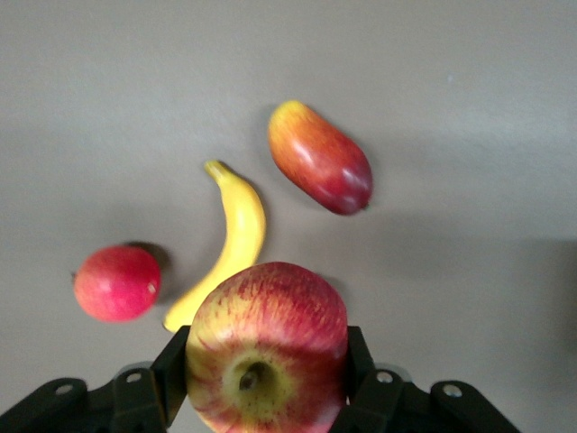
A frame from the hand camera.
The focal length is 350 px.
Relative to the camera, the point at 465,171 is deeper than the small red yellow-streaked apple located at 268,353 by 23.1 centimeters.
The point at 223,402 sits 12.8 centimeters from the camera.
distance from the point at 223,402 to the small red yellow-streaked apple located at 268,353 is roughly 2.6 centimeters
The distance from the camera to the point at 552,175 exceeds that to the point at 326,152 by 5.1 centimeters.
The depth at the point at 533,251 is 37.2 centimeters.
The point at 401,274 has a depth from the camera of 38.3 centimeters.
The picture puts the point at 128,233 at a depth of 38.3 centimeters.
